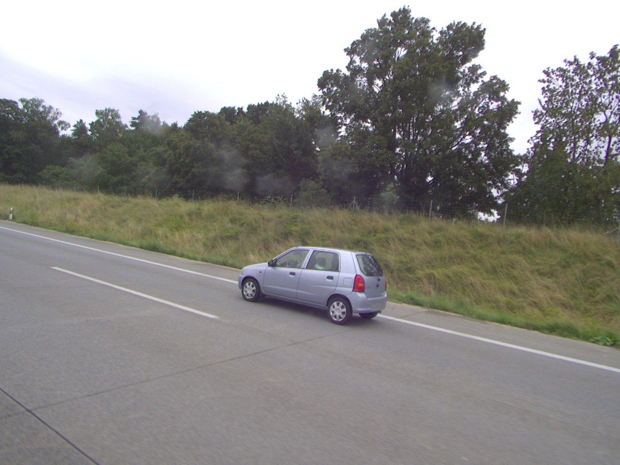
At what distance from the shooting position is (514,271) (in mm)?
15376

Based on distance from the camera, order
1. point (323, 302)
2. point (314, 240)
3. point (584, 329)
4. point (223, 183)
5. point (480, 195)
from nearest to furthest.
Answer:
point (323, 302), point (584, 329), point (314, 240), point (480, 195), point (223, 183)

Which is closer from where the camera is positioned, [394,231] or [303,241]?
[394,231]

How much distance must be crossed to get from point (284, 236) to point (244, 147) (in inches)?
1029

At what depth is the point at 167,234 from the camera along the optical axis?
2632 cm

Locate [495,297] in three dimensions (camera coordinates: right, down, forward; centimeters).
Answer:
(714, 241, 1431)

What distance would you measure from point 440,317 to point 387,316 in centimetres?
387

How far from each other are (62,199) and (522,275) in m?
43.1

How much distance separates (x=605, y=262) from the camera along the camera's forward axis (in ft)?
47.9

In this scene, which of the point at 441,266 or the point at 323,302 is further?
the point at 441,266

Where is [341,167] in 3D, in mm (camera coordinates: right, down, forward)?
(2191, -4212, 25854)

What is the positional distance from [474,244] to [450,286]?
10.4ft

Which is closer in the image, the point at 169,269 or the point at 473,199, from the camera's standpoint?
the point at 169,269

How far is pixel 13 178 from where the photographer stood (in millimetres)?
81677

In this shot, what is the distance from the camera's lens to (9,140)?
275 ft

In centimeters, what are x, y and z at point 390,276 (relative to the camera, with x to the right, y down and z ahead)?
(148, 78, 700)

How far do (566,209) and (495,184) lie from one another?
22.7 feet

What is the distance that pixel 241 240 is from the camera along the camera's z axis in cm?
2340

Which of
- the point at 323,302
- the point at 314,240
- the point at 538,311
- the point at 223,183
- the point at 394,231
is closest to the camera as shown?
the point at 323,302

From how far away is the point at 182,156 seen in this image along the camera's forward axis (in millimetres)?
41135

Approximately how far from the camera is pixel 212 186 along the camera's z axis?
4109 centimetres

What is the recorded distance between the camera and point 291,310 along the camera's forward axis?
804 cm

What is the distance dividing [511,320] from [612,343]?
247 cm
